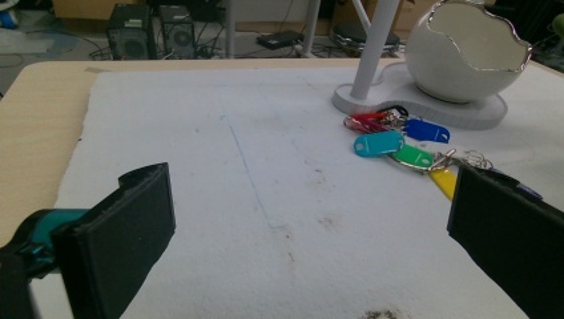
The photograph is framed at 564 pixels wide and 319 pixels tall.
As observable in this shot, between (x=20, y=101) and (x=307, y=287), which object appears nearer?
(x=307, y=287)

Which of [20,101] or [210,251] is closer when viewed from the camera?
[210,251]

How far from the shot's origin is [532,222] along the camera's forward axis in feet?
0.198

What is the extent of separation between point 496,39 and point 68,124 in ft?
1.678

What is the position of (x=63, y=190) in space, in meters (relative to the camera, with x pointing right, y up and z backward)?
(-0.159, -0.023, -0.207)

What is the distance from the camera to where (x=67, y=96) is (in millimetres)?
328

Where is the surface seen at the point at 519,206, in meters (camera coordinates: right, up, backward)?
(0.052, -0.010, -0.063)

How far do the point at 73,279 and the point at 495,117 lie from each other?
0.435 meters

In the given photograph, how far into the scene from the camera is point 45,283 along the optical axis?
0.158 meters

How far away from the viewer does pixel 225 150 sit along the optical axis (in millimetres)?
261

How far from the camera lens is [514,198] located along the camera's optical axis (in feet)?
0.210

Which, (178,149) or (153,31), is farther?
(153,31)

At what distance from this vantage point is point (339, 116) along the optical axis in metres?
0.332

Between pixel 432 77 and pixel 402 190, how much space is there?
17.6 cm

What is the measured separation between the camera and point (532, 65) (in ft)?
1.969

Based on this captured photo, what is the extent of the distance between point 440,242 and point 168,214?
204mm

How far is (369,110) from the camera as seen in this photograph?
0.335 metres

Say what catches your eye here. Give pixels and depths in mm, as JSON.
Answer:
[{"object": "key tags", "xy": [399, 142], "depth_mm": 277}]
